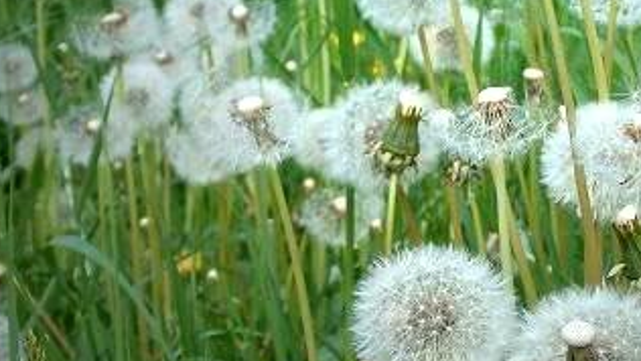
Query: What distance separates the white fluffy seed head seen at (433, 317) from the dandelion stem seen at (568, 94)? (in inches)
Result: 3.6 inches
